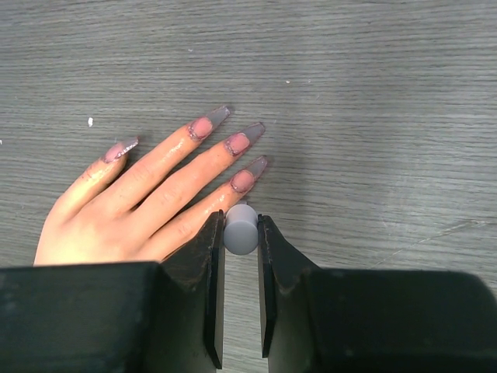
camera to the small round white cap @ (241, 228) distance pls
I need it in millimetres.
126 millimetres
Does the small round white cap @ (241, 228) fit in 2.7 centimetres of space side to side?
yes
